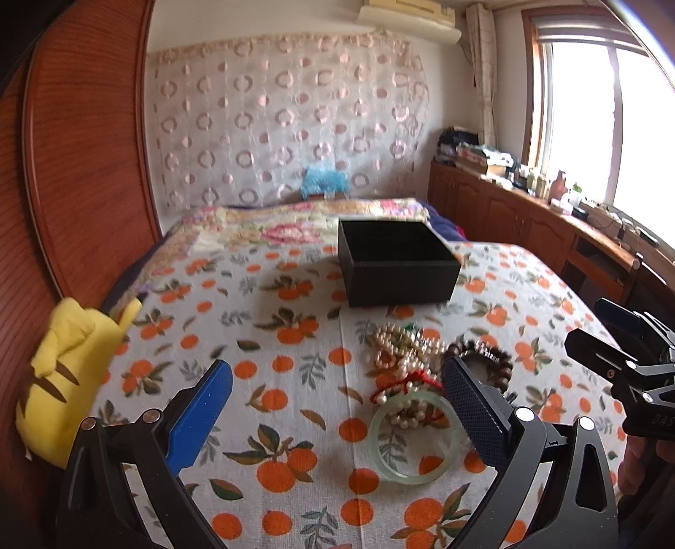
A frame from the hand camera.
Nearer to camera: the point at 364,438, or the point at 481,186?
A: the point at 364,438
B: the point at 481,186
A: the point at 364,438
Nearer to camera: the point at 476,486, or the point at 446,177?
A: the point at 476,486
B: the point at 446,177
A: the point at 476,486
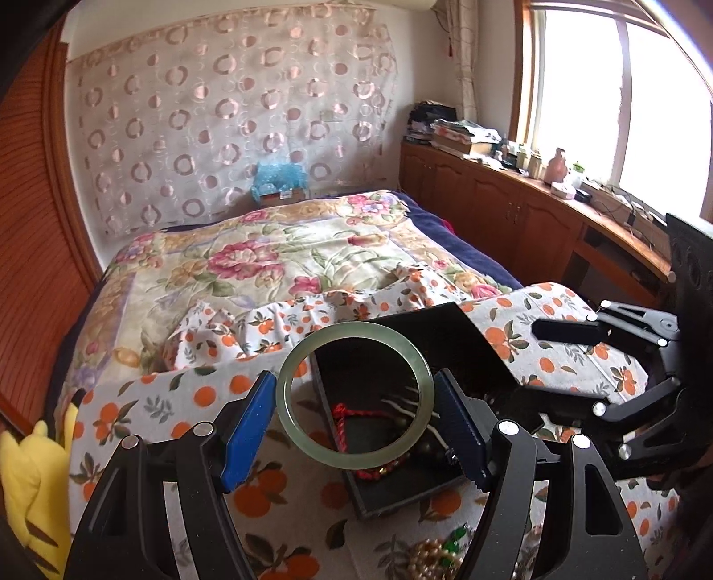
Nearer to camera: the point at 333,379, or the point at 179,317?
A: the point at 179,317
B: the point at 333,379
B: the point at 333,379
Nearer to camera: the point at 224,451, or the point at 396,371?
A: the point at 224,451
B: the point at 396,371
A: the point at 224,451
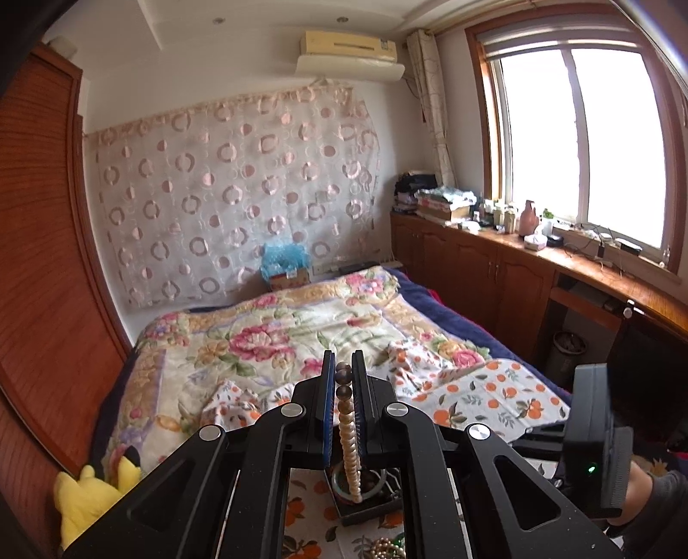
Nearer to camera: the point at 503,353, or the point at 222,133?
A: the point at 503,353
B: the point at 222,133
A: the point at 503,353
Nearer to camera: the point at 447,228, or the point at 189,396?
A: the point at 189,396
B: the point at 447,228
A: the point at 189,396
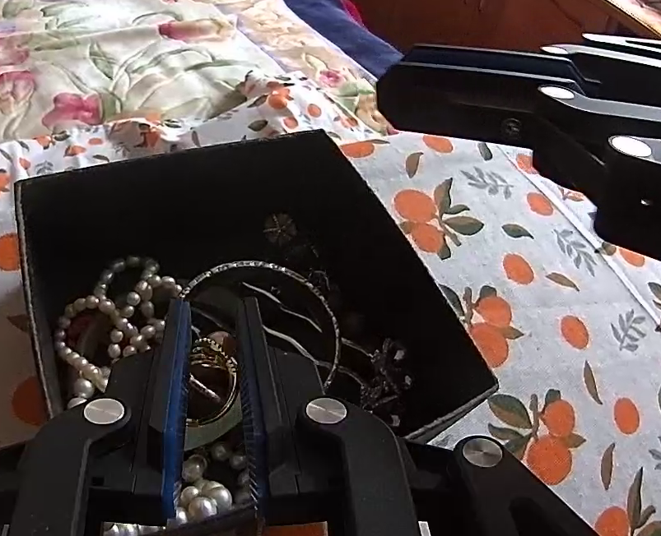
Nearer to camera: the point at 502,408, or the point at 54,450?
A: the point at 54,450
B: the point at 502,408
A: the point at 54,450
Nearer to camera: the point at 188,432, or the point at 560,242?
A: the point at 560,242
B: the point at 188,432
B: the point at 188,432
